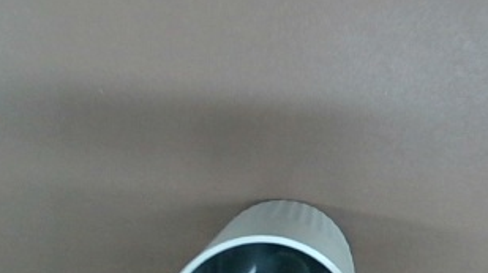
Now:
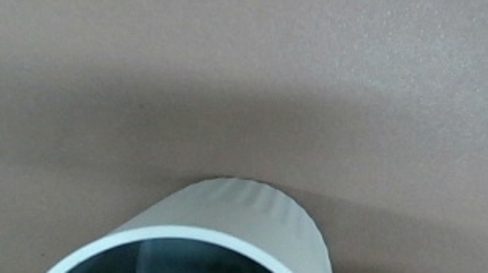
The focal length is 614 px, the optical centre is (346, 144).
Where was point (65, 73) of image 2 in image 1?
[165, 135]
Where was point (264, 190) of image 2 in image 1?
[304, 208]
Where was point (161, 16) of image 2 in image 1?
[228, 93]
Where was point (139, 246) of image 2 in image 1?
[221, 252]
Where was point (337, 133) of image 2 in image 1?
[353, 167]
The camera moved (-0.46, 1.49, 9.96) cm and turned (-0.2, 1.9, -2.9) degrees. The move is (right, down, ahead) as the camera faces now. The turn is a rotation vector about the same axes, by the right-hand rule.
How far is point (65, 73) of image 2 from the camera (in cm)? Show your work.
Match in image 1: (165, 135)
Lens distortion: small
Without the rotation = (165, 135) rotated by (0.2, -1.9, 2.9) degrees = (143, 123)
Parallax in x = 143 - 65 = 78 px
Pixels from centre = 143 - 346 = -203 px
Depth = (focal length · move right - pixels from centre · move ahead) / parallax = (614 · (-0.46) - (-203) · 9.96) / 78 = (-282.44 - (-2021.88)) / 78 = 1739.44 / 78 = 22.3 cm
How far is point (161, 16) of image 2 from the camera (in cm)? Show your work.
Match in image 1: (228, 93)
Lens distortion: small
Without the rotation = (228, 93) rotated by (0.2, -1.9, 2.9) degrees = (210, 84)
Parallax in y = 84 - 16 = 68 px
Pixels from centre = 84 - 144 = -60 px
Depth = (focal length · move down - pixels from centre · move ahead) / parallax = (614 · 1.49 - (-60) · 9.96) / 68 = (914.86 - (-597.6)) / 68 = 1512.46 / 68 = 22.2 cm
